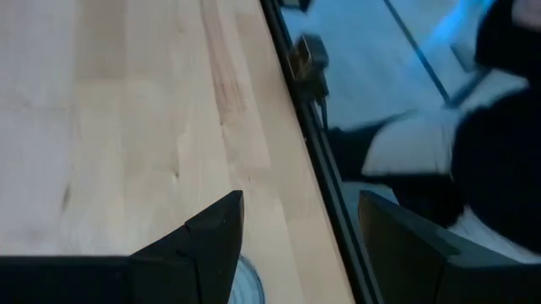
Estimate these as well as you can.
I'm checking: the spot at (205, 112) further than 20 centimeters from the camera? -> yes
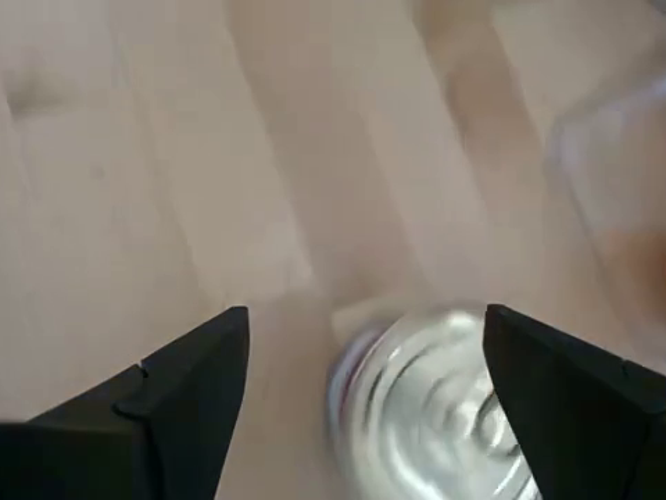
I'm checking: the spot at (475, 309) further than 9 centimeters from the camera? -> yes
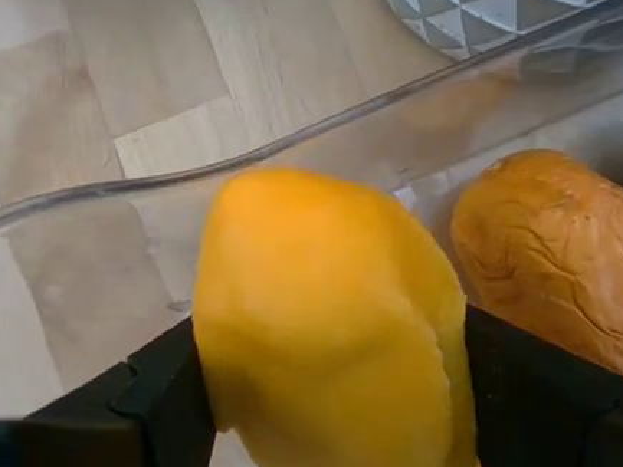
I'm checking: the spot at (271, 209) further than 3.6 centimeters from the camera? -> yes
